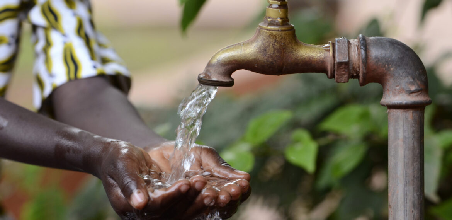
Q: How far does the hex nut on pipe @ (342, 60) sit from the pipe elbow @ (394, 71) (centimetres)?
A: 3.7
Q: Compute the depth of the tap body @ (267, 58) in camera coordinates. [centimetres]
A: 53.9
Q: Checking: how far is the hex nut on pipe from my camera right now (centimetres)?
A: 53.1
